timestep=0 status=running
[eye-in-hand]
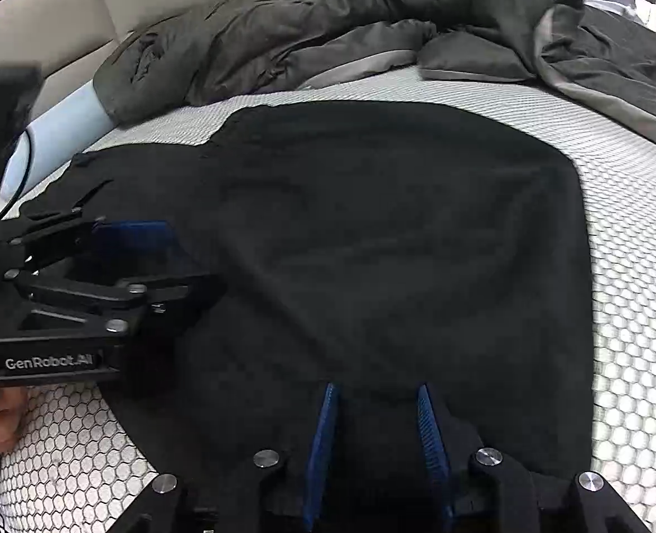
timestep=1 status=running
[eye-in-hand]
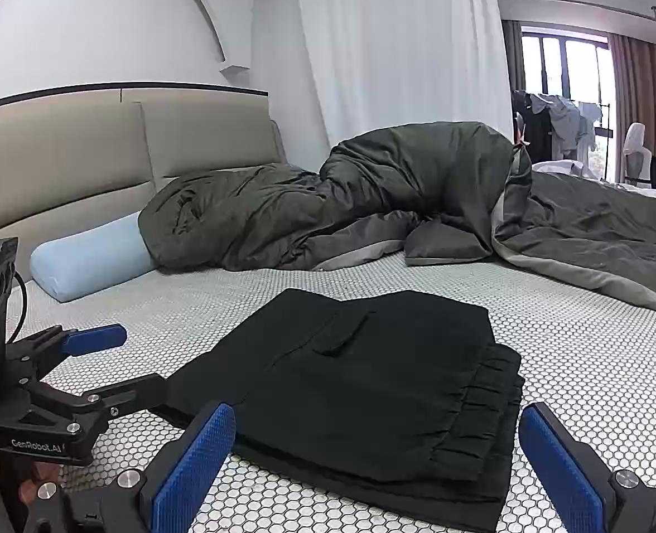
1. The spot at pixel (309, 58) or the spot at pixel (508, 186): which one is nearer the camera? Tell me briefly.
That would be the spot at pixel (508, 186).
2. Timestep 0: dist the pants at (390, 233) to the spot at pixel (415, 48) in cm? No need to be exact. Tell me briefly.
Roughly 56 centimeters in a straight line.
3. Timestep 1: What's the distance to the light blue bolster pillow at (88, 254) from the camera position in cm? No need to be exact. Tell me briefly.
78 centimeters, roughly.
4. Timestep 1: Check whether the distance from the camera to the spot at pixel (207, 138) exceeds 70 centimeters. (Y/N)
Y
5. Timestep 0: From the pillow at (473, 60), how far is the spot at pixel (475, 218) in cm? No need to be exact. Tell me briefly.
It's about 45 centimeters.
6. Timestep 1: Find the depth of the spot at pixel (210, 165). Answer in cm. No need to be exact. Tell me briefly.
Looks like 169 centimeters.
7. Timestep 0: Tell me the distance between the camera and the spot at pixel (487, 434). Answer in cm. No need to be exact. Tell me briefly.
10 centimeters or so.
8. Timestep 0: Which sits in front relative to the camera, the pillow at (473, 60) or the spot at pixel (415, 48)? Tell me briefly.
It's the pillow at (473, 60).
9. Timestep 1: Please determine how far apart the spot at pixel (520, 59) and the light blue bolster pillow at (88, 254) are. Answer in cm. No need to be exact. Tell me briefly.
I'd say 469 centimeters.
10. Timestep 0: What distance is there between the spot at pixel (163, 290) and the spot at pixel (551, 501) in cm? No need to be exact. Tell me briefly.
My estimate is 16 centimeters.
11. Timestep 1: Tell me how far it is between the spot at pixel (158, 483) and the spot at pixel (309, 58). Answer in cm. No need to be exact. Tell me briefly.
About 241 centimeters, straight-line.
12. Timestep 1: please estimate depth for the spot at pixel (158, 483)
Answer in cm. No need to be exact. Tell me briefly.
Approximately 6 centimeters.
